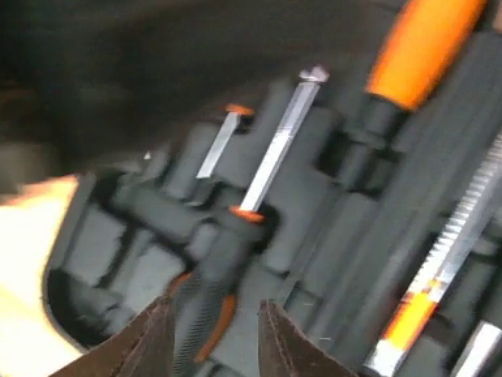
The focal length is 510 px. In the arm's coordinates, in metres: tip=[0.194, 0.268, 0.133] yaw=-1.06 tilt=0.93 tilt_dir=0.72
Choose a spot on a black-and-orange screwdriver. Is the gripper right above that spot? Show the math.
Black-and-orange screwdriver: pixel (442, 11)
Spot straight below the gripper: (279, 292)
Offset right in the picture ≈ 0.074 m
Offset up in the picture ≈ 0.122 m
Picture right, in the arm's axes = (cos(yaw), sin(yaw)) = (cos(-1.06), sin(-1.06)) = (0.489, -0.872)
Picture up, in the arm's axes = (-sin(yaw), cos(yaw)) = (0.872, 0.489)
Move = offset right × picture right + offset up × picture up = 0.074 × (0.489, -0.872) + 0.122 × (0.872, 0.489) = (0.143, -0.005) m
Goal = tip + move = (0.194, 0.268) + (0.143, -0.005) = (0.337, 0.263) m
Length of the move = √(0.143² + (-0.005)²) = 0.143 m
Lined up (within 0.02 m)? 0.143 ≥ 0.02, so no
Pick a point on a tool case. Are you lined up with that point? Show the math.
Tool case: pixel (138, 226)
Spot straight below the gripper: (279, 292)
Offset right in the picture ≈ -0.076 m
Offset up in the picture ≈ 0.034 m
Picture right, in the arm's axes = (cos(yaw), sin(yaw)) = (cos(-1.06), sin(-1.06)) = (0.489, -0.872)
Picture up, in the arm's axes = (-sin(yaw), cos(yaw)) = (0.872, 0.489)
Move = offset right × picture right + offset up × picture up = -0.076 × (0.489, -0.872) + 0.034 × (0.872, 0.489) = (-0.008, 0.083) m
Goal = tip + move = (0.194, 0.268) + (-0.008, 0.083) = (0.186, 0.351) m
Length of the move = √((-0.008)² + 0.083²) = 0.083 m
Lined up (within 0.02 m)? 0.083 ≥ 0.02, so no
